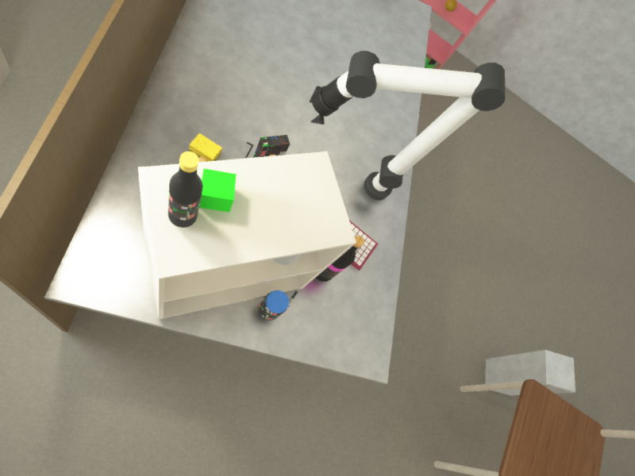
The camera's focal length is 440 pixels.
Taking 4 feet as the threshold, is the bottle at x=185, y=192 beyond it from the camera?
no

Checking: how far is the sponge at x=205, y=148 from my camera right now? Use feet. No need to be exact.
5 feet

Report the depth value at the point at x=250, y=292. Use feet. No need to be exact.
4 feet

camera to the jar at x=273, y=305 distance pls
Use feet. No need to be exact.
4 feet

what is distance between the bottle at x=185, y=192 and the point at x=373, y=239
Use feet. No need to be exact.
3 feet

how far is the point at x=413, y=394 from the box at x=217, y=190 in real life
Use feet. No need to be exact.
5 feet

